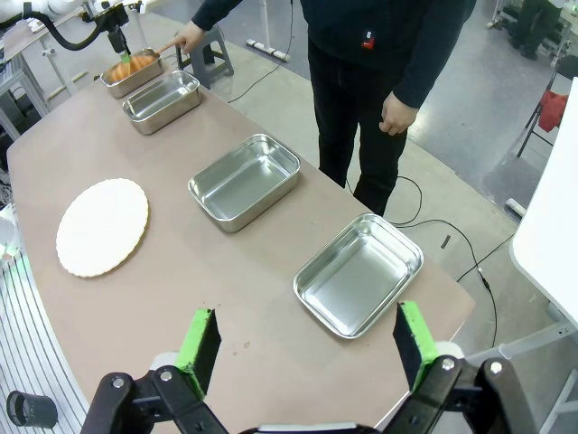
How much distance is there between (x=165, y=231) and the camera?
57.5cm

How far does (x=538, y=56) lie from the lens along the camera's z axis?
2546mm

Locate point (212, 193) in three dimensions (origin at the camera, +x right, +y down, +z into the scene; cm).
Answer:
(-14.6, -5.8, 60.8)

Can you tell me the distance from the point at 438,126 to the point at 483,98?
2.091ft

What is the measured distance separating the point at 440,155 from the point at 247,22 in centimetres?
231.5

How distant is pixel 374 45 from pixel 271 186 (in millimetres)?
416

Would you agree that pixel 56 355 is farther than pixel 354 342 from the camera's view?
Yes

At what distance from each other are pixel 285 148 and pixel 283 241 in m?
0.173

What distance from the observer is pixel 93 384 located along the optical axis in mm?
428

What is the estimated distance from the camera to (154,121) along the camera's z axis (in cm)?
68.6

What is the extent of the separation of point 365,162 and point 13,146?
48.02 inches

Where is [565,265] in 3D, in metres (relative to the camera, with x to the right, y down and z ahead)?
(0.561, 0.085, 0.489)

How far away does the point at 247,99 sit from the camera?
2.165 metres

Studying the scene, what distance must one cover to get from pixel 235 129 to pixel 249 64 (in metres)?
2.004

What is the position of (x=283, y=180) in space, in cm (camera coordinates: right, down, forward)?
(-1.1, -7.3, 55.4)

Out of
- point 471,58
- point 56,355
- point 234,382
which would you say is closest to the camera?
point 234,382

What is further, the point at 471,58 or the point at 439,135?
the point at 471,58

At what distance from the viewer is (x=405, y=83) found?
670 millimetres

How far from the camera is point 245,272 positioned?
528 millimetres

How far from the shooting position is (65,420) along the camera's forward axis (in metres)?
0.499

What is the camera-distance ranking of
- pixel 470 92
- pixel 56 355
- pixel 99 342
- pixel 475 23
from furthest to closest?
pixel 475 23
pixel 470 92
pixel 56 355
pixel 99 342

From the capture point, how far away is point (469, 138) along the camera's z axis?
1877 mm

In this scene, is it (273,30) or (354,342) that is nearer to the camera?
(354,342)
